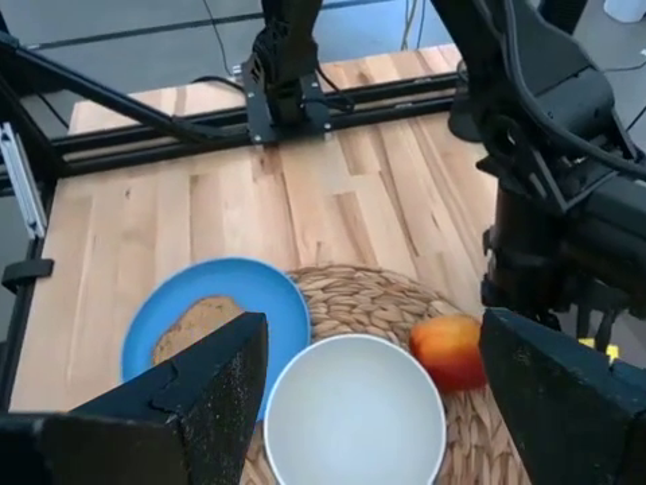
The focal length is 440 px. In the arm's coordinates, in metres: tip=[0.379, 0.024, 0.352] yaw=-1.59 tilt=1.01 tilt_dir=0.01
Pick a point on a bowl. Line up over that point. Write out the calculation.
Bowl: at (355, 412)
Spot straight below the gripper: below the picture
Error right in the picture ≈ -0.010 m
Error up in the picture ≈ 0.072 m
Picture right, in the arm's axes = (cos(yaw), sin(yaw)) = (cos(-1.59), sin(-1.59)) = (-0.019, -1.000)
Picture up, in the arm's axes = (-sin(yaw), cos(yaw)) = (1.000, -0.019)
Move = error right * picture right + error up * picture up = -0.010 * (-0.019, -1.000) + 0.072 * (1.000, -0.019) = (0.072, 0.009) m
New position = tip + move = (0.379, 0.024) + (0.072, 0.009) = (0.451, 0.033) m
Distance to move = sqrt(0.072^2 + 0.009^2) = 0.073 m
Already lined up (within 0.02 m)? 0.073 >= 0.02, so no
